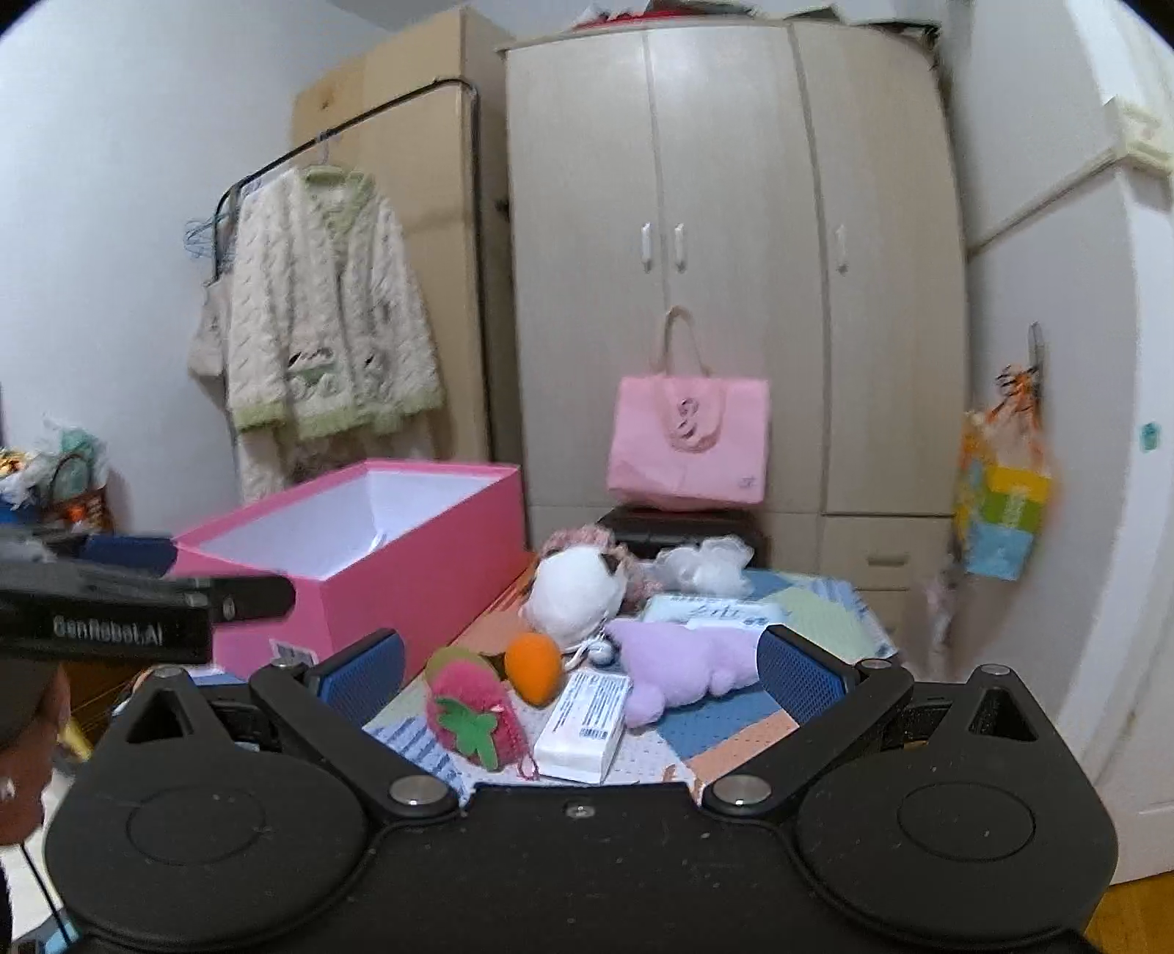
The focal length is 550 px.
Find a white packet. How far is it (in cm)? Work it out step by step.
Pixel: (588, 722)
Edge pixels: (548, 719), (623, 732)
Size in the image = sqrt((623 - 548)^2 + (732 - 719)^2) = 76 px
Actual size ≈ 4.5 cm
Distance from the camera = focal length * actual size / size in the image = 550 * 4.5 / 76 = 32.6 cm
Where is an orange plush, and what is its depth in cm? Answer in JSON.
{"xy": [535, 666], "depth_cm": 36.1}
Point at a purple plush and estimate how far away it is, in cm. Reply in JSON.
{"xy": [687, 669], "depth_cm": 34.2}
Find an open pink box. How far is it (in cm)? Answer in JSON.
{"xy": [411, 580], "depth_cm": 38.4}
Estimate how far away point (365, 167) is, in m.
1.33
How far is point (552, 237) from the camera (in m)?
1.15
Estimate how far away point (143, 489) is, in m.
1.23
